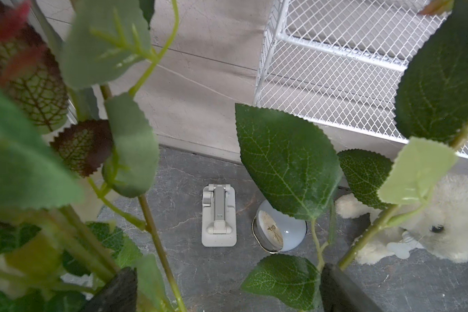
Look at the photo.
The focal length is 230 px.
(1) how far is the plush toy at (441, 225) in front of gripper along the direction its pointing
Use inches.
Solution: 7 inches
(2) Where does the plush toy at (441, 225) sit laterally compared with the fingertips? Use inches.
Solution: right: 11 inches
